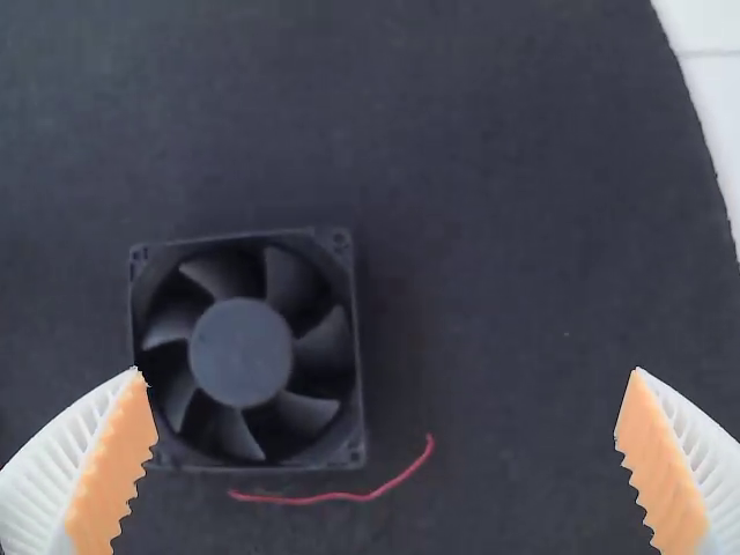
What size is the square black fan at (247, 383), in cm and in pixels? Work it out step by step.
Physical size: about 9.1 cm
Edges: (237, 235), (253, 470)
Apparent size = sqrt((253 - 237)^2 + (470 - 235)^2) = 236 px
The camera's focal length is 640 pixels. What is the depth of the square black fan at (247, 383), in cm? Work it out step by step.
Distance from the camera = focal length * physical size / apparent size = 640 * 9.1 / 236 = 24.7 cm
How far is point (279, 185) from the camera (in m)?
0.27
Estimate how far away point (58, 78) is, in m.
0.28
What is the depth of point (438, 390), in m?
0.26
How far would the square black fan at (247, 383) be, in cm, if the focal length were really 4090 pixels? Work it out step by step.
Distance from the camera = focal length * physical size / apparent size = 4090 * 9.1 / 236 = 157.7 cm
